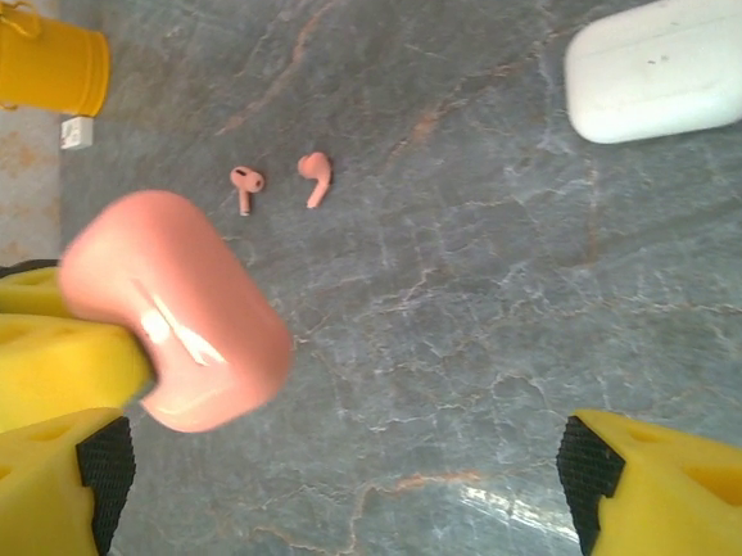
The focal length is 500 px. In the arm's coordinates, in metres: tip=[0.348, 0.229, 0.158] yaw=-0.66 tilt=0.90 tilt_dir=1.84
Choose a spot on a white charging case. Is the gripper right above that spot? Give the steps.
White charging case: at (660, 68)
Spot straight below the gripper: (602, 343)
Error right in the image ≈ 0.027 m
Error up in the image ≈ 0.093 m
Image right, in the arm's axes = (cos(yaw), sin(yaw)) = (cos(-0.66), sin(-0.66)) = (0.790, -0.613)
Image up, in the arm's axes = (-sin(yaw), cos(yaw)) = (0.613, 0.790)
Move = error right × image right + error up × image up = 0.027 × (0.790, -0.613) + 0.093 × (0.613, 0.790) = (0.078, 0.057) m
Target = tip + move = (0.348, 0.229) + (0.078, 0.057) = (0.426, 0.286) m
Length of the move = √(0.078² + 0.057²) = 0.097 m
Lined up (within 0.02 m)? 0.097 ≥ 0.02, so no
